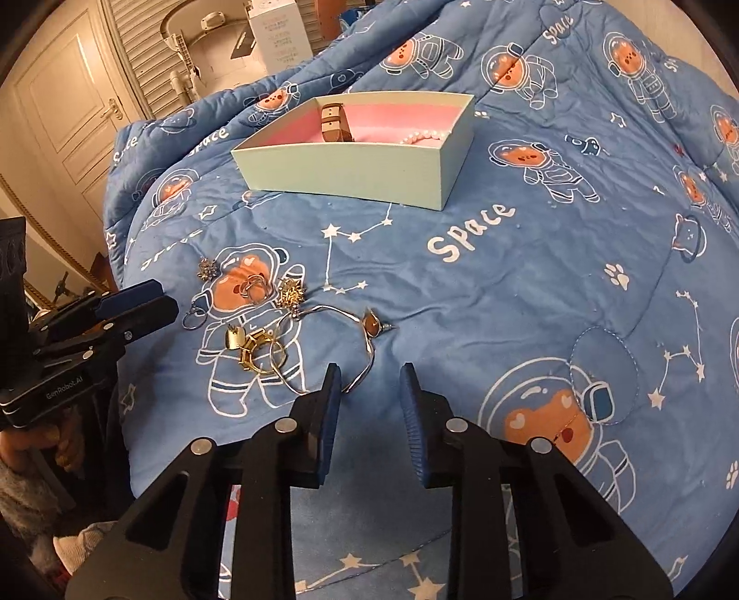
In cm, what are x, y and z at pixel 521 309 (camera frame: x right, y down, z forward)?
(7.9, 0.6, 13.2)

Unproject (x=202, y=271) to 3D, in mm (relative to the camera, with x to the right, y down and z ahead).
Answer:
(-127, -20, 191)

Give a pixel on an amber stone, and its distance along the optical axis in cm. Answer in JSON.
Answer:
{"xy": [369, 325], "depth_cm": 14.1}

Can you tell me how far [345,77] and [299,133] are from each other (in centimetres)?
13.9

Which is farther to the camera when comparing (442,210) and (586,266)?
(442,210)

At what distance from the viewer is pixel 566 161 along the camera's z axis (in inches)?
8.05

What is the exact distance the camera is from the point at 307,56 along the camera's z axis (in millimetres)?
471

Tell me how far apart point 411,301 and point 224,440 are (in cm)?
12.0

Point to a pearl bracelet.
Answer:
(423, 136)

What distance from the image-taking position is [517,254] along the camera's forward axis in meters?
0.15

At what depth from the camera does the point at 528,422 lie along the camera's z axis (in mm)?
102

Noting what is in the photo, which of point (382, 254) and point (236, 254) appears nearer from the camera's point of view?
point (382, 254)

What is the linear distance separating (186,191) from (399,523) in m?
0.38

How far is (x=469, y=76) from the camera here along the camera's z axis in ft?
0.89

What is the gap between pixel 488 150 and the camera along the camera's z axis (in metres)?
0.23

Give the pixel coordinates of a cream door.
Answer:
(69, 93)

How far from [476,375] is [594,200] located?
7.28 inches

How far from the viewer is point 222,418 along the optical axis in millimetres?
120

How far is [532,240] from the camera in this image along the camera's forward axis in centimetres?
15.7

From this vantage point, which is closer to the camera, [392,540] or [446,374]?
[392,540]
